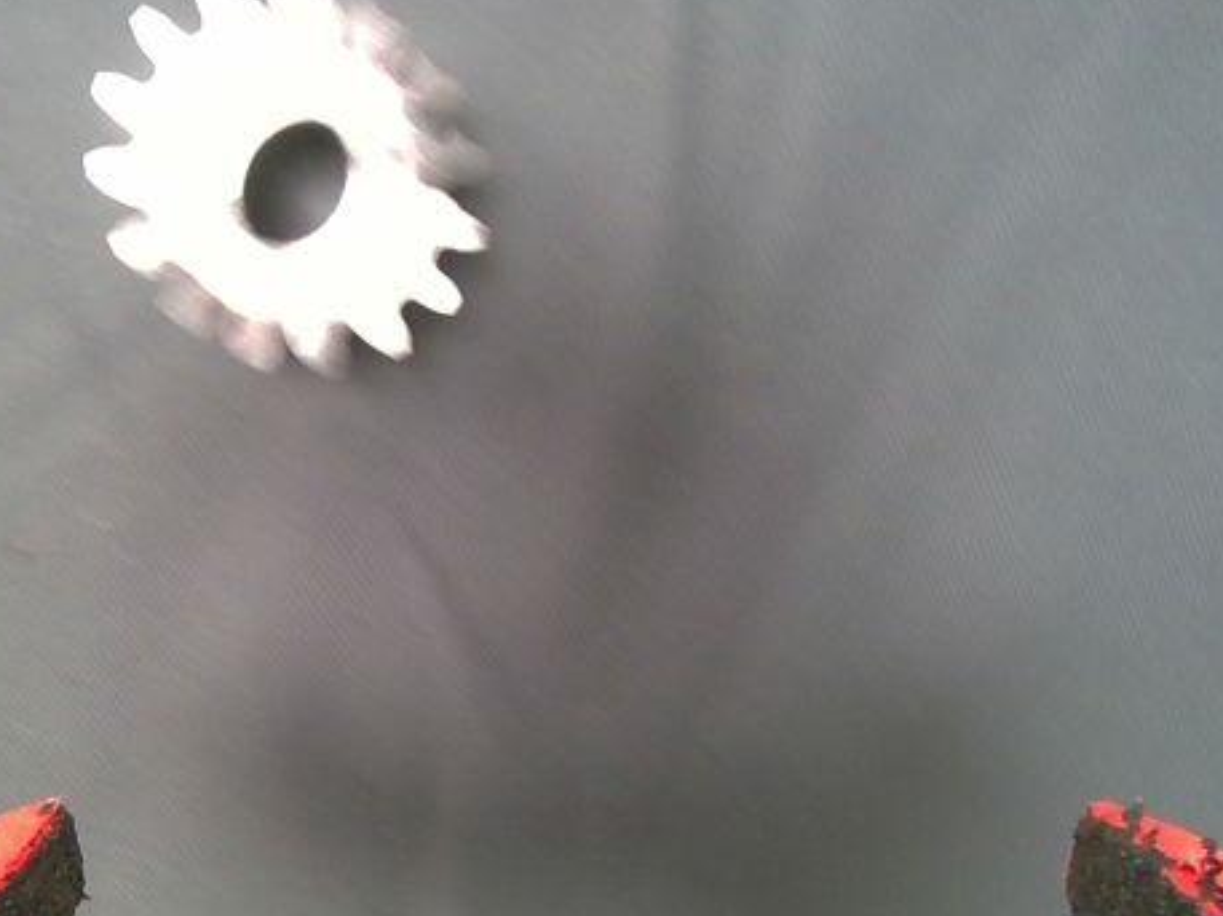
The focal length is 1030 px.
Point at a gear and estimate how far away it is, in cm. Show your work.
Position in the image: (285, 60)
Edges: (196, 329), (381, 15)
Span in the image = √((381 - 196)² + (329 - 15)²) = 364 px
Physical span ≈ 4.8 cm
Depth = focal length · physical span / span in the image = 1030 · 4.8 / 364 = 13.6 cm
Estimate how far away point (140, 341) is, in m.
0.144
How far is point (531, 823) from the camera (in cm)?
18.0
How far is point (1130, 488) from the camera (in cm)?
17.2
